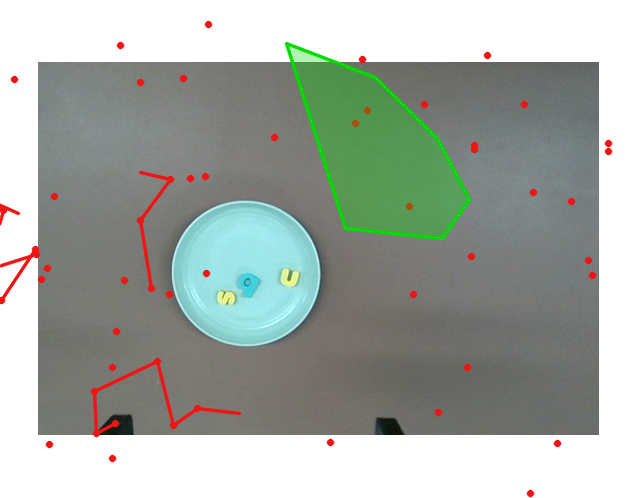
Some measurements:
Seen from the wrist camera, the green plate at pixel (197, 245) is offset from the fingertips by ten centimetres left.
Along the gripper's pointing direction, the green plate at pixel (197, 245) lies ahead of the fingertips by forty centimetres.
